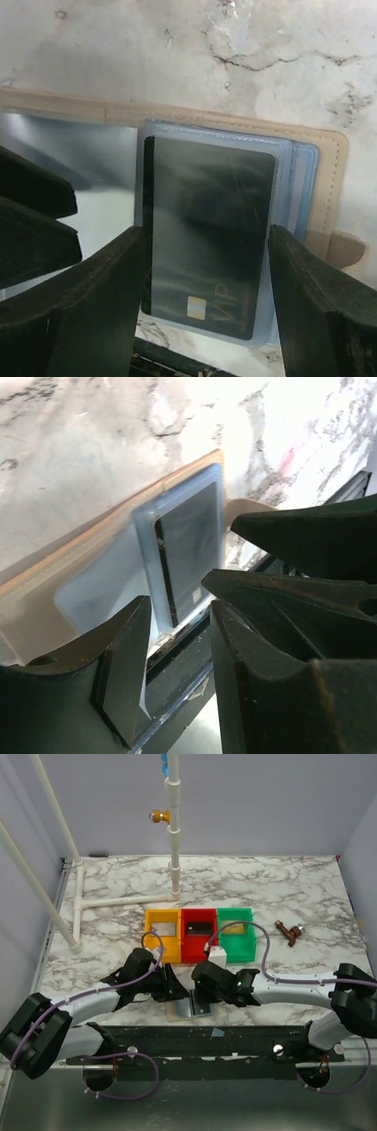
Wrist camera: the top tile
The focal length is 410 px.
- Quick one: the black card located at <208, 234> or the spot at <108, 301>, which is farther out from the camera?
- the black card located at <208, 234>
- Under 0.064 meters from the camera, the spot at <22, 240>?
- nope
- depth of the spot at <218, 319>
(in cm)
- 18 centimeters
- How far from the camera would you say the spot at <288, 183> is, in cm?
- 16 centimeters
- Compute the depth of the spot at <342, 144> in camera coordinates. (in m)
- 0.15 meters
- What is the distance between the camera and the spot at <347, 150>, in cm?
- 15 centimeters
